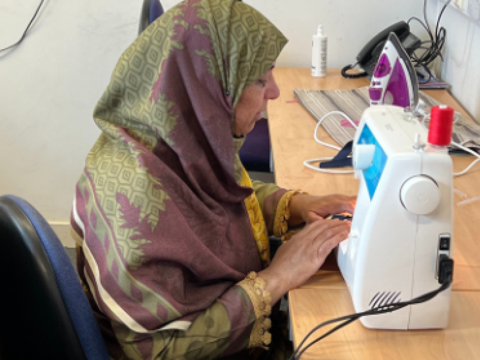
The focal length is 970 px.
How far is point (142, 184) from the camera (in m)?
1.652
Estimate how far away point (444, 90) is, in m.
2.632
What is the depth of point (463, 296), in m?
1.682
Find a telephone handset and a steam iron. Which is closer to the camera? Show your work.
Telephone handset: at (377, 48), depth ~ 265.6 cm
Steam iron: at (394, 77), depth ~ 227.2 cm
Comparison: 227.2 < 265.6
Closer: steam iron
